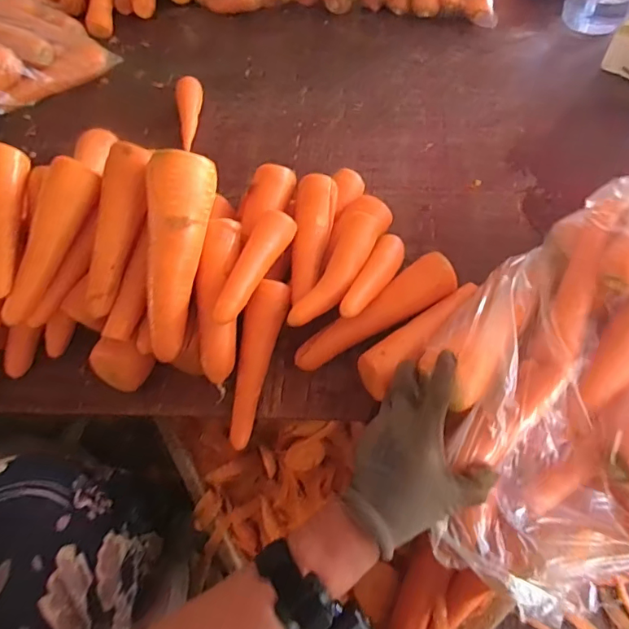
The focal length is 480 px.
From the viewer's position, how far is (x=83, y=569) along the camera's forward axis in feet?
1.388

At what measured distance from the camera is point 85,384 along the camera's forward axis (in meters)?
0.574

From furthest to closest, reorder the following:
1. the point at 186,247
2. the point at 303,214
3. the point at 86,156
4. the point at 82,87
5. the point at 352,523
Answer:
the point at 82,87 → the point at 86,156 → the point at 303,214 → the point at 186,247 → the point at 352,523

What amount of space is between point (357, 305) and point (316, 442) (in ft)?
0.617

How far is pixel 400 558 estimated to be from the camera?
0.565 metres

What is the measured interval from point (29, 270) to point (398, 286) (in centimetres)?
38.9

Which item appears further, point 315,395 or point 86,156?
point 86,156

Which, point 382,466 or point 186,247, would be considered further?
point 186,247

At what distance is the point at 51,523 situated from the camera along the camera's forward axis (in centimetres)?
41.6

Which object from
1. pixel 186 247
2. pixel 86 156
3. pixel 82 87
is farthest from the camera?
pixel 82 87

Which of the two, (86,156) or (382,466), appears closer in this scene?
(382,466)

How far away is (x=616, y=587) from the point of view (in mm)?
690

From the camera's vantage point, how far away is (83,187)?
525 millimetres

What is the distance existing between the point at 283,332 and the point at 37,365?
28.4cm

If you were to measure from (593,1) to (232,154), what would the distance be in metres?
0.737

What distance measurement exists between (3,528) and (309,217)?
1.296 feet

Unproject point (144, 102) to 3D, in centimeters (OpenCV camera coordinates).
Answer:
(-28.3, -35.9, 81.8)

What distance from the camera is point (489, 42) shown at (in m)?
0.819

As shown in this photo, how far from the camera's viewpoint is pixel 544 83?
73.7 cm

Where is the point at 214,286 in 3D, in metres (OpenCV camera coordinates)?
(-0.103, -0.032, 0.518)

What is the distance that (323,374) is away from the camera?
0.546 m

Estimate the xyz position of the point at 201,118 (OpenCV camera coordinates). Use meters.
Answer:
(-0.181, -0.322, 0.784)

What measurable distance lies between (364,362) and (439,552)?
0.624 ft
